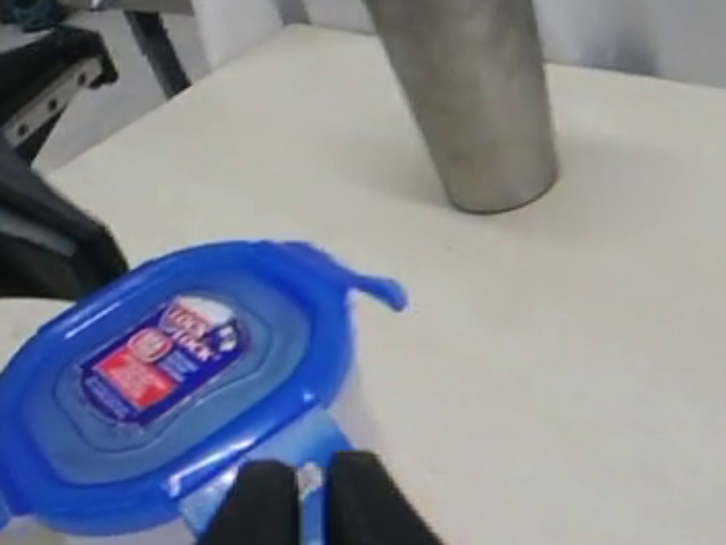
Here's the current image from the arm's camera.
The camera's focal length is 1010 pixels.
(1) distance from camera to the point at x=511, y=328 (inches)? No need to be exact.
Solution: 19 inches
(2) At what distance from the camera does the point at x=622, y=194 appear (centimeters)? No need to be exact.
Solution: 55 centimeters
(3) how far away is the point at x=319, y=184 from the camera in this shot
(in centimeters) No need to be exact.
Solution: 66 centimeters
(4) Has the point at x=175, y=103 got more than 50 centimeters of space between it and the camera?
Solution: yes
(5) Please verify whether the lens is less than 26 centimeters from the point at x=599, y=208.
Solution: no
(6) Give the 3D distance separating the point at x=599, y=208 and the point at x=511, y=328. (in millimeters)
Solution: 100 millimeters
